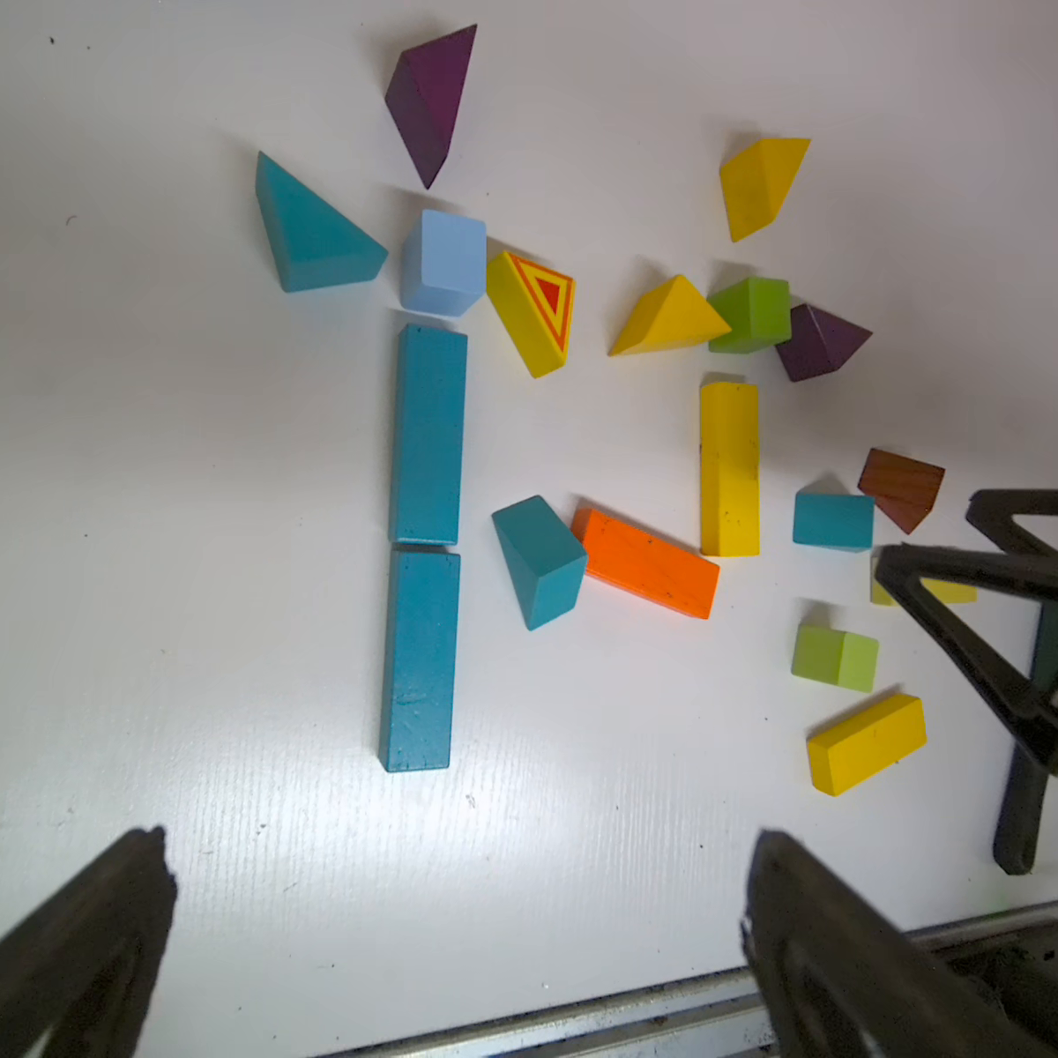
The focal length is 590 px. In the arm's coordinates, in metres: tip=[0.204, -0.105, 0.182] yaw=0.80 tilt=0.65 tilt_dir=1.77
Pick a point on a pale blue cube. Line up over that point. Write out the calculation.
Pale blue cube: pixel (444, 262)
Where the gripper would land: (302, 674)
Error right in the picture: about 0.051 m
Error up in the picture: about 0.163 m
Picture right, in the arm's axes = (cos(yaw), sin(yaw)) = (cos(0.80), sin(0.80)) = (0.697, 0.717)
Picture up, in the arm's axes = (-sin(yaw), cos(yaw)) = (-0.717, 0.697)
Move = error right * picture right + error up * picture up = 0.051 * (0.697, 0.717) + 0.163 * (-0.717, 0.697) = (-0.081, 0.150) m
New position = tip + move = (0.204, -0.105) + (-0.081, 0.150) = (0.123, 0.045) m
Distance to move = sqrt((-0.081)^2 + 0.150^2) = 0.170 m
Lined up to begin with (within 0.02 m)? 0.170 >= 0.02, so no
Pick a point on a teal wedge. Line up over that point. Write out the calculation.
Teal wedge: pixel (312, 231)
Where the gripper would land: (302, 674)
Error right in the picture: about -0.003 m
Error up in the picture: about 0.164 m
Picture right, in the arm's axes = (cos(yaw), sin(yaw)) = (cos(0.80), sin(0.80)) = (0.697, 0.717)
Picture up, in the arm's axes = (-sin(yaw), cos(yaw)) = (-0.717, 0.697)
Move = error right * picture right + error up * picture up = -0.003 * (0.697, 0.717) + 0.164 * (-0.717, 0.697) = (-0.120, 0.112) m
New position = tip + move = (0.204, -0.105) + (-0.120, 0.112) = (0.084, 0.007) m
Distance to move = sqrt((-0.120)^2 + 0.112^2) = 0.164 m
Lined up to begin with (within 0.02 m)? 0.164 >= 0.02, so no
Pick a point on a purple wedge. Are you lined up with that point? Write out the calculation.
Purple wedge: pixel (431, 99)
Where the gripper would land: (302, 674)
Error right in the picture: about 0.044 m
Error up in the picture: about 0.226 m
Picture right, in the arm's axes = (cos(yaw), sin(yaw)) = (cos(0.80), sin(0.80)) = (0.697, 0.717)
Picture up, in the arm's axes = (-sin(yaw), cos(yaw)) = (-0.717, 0.697)
Move = error right * picture right + error up * picture up = 0.044 * (0.697, 0.717) + 0.226 * (-0.717, 0.697) = (-0.131, 0.189) m
New position = tip + move = (0.204, -0.105) + (-0.131, 0.189) = (0.073, 0.084) m
Distance to move = sqrt((-0.131)^2 + 0.189^2) = 0.230 m
Lined up (within 0.02 m)? 0.230 >= 0.02, so no
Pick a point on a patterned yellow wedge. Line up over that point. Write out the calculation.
Patterned yellow wedge: pixel (532, 310)
Where the gripper would land: (302, 674)
Error right in the picture: about 0.095 m
Error up in the picture: about 0.151 m
Picture right, in the arm's axes = (cos(yaw), sin(yaw)) = (cos(0.80), sin(0.80)) = (0.697, 0.717)
Picture up, in the arm's axes = (-sin(yaw), cos(yaw)) = (-0.717, 0.697)
Move = error right * picture right + error up * picture up = 0.095 * (0.697, 0.717) + 0.151 * (-0.717, 0.697) = (-0.042, 0.173) m
New position = tip + move = (0.204, -0.105) + (-0.042, 0.173) = (0.162, 0.068) m
Distance to move = sqrt((-0.042)^2 + 0.173^2) = 0.178 m
Lined up to begin with (within 0.02 m)? 0.178 >= 0.02, so no
